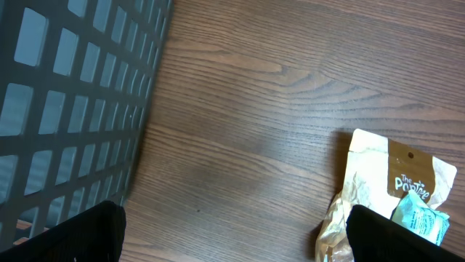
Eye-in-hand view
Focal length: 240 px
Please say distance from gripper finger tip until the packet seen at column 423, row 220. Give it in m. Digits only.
0.248
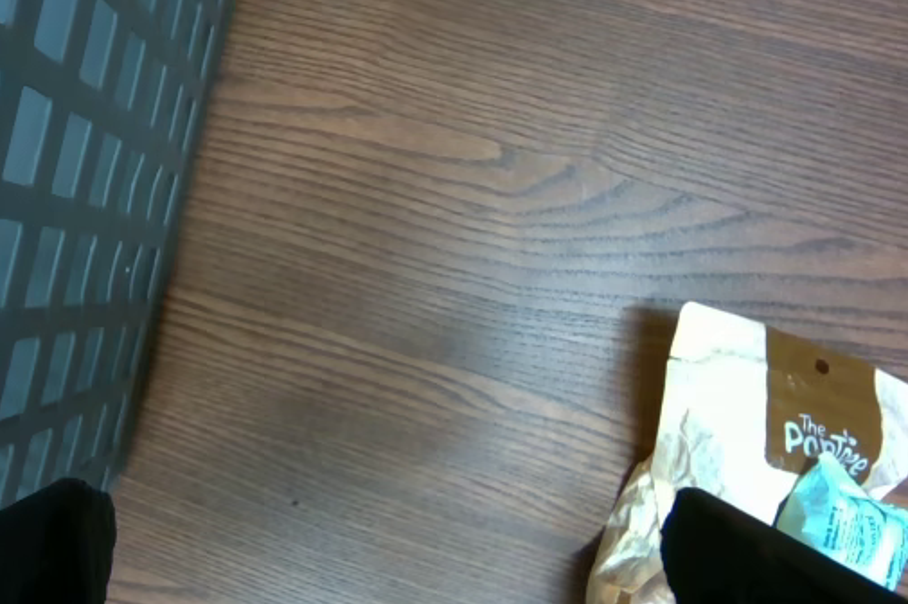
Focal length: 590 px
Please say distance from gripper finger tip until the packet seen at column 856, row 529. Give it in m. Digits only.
0.249
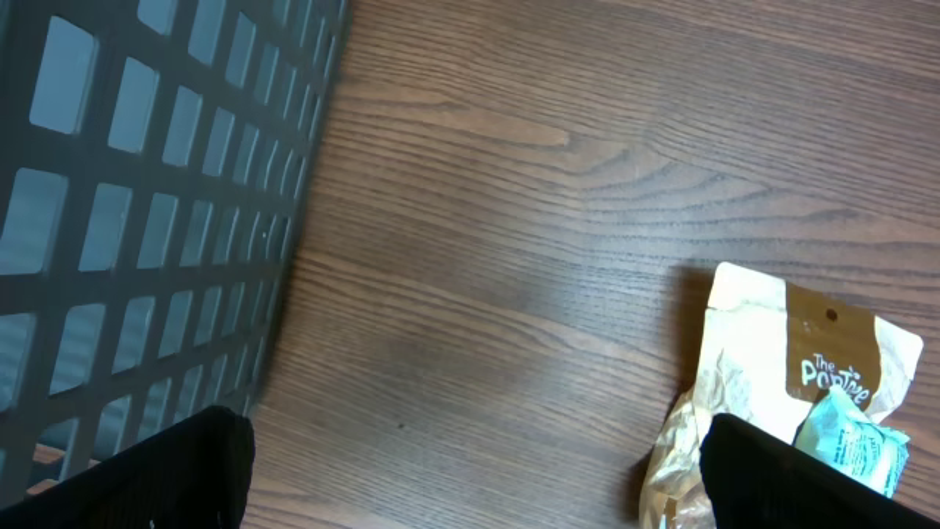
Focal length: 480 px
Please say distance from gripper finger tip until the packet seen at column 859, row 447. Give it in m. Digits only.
0.248
